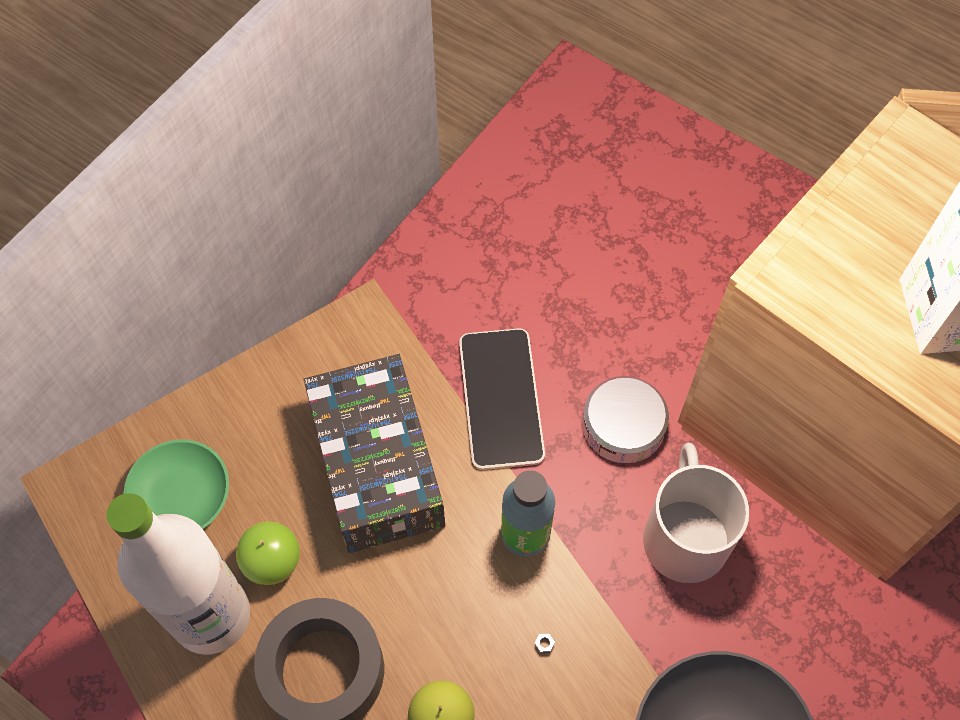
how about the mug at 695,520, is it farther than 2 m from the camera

No

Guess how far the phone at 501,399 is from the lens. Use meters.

1.247

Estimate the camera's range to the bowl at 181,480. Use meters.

1.214

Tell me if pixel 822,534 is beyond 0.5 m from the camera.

Yes

